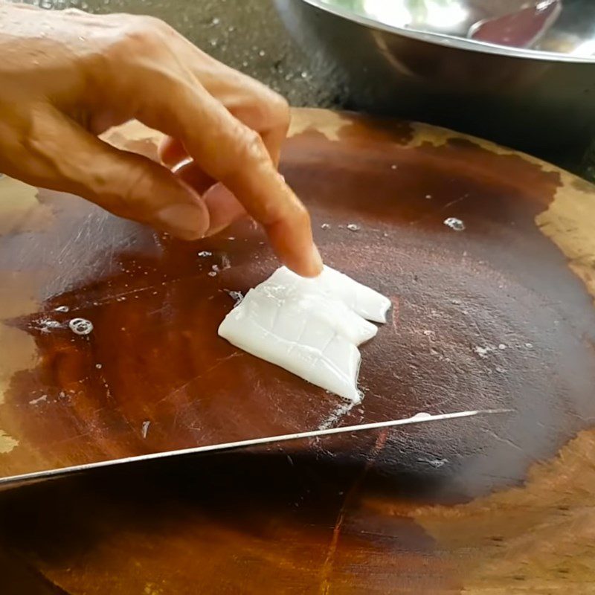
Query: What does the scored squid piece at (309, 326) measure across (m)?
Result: 0.06
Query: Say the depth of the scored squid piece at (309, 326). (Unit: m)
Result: 0.44
